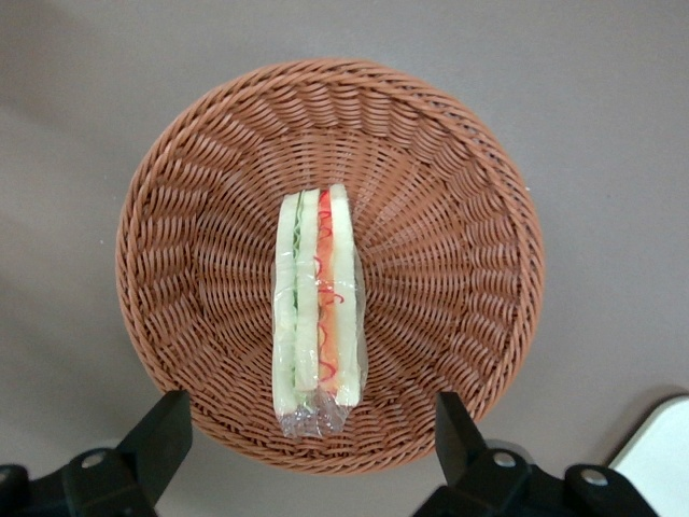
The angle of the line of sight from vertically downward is 12°.
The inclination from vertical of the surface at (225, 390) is 32°.
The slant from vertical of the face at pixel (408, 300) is 86°.
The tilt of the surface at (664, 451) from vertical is 88°.
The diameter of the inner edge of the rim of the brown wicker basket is 27.1cm.
